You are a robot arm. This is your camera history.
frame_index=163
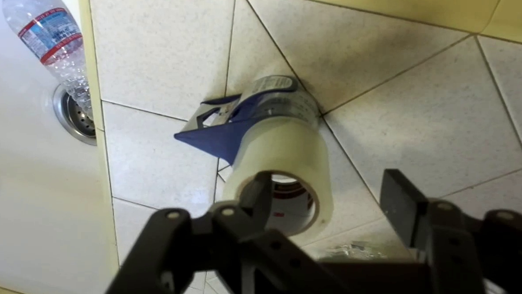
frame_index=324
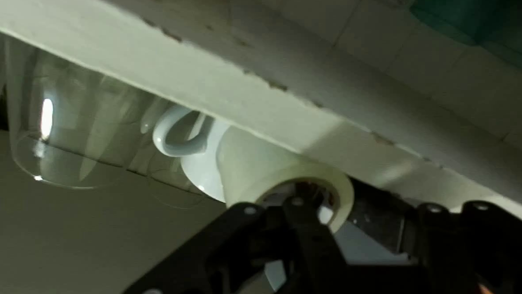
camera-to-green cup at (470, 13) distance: 341mm.
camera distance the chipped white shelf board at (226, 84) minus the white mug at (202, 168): -135mm.
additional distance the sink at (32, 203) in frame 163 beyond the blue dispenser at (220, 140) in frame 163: 397mm.
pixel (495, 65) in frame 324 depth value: 446mm.
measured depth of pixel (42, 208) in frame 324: 356mm.
